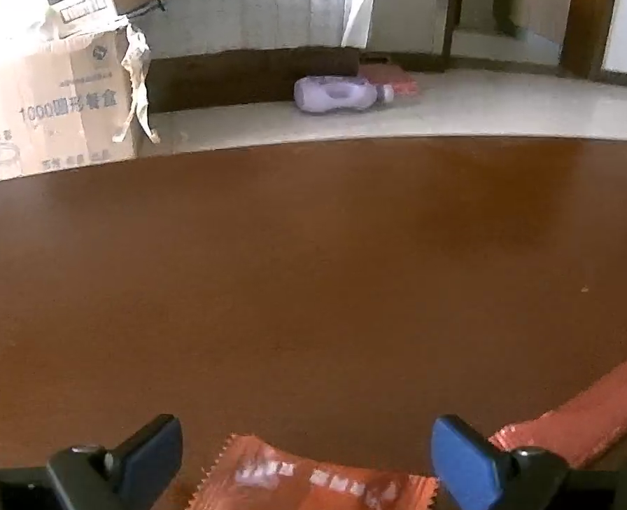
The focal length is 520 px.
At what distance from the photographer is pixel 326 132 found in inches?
60.54

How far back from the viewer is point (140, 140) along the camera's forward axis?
133.7 centimetres

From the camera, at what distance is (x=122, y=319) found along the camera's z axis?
229 millimetres

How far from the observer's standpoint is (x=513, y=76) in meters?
2.28

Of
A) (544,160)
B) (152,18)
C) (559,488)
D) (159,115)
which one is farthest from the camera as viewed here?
(159,115)

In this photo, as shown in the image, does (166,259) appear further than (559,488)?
Yes

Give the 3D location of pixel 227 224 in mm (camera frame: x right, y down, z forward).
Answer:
(-49, -18, 293)

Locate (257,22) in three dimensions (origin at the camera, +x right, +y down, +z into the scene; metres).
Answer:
(-0.180, -0.763, 1.572)

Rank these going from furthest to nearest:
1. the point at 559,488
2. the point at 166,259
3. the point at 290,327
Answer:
the point at 166,259 > the point at 290,327 > the point at 559,488

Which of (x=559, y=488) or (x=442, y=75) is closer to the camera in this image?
(x=559, y=488)

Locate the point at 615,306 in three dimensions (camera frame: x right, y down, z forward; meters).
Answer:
(0.165, 0.025, 0.248)

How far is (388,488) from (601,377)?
0.12 meters

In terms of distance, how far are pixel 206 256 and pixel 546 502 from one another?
0.723ft

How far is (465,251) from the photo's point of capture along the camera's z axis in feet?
0.92

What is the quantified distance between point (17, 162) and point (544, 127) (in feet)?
5.81

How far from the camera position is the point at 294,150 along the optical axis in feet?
1.22

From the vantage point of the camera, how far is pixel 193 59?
5.267 feet

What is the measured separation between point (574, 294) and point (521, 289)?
32 millimetres

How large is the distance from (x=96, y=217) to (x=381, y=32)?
80.98 inches

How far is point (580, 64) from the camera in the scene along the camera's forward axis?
251.7 centimetres

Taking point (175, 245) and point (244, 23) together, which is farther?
point (244, 23)

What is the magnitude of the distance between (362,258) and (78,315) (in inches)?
5.80

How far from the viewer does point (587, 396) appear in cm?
19.3
